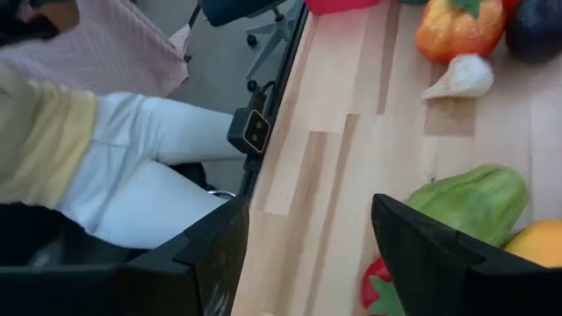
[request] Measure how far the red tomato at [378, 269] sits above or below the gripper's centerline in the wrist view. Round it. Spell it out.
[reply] Down ten centimetres.
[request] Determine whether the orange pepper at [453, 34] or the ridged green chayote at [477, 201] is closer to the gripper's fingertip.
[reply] The ridged green chayote.
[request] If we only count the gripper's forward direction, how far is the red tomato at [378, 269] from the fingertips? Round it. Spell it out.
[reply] Eight centimetres.
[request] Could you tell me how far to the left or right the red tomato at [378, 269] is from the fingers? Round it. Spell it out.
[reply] Right six centimetres.
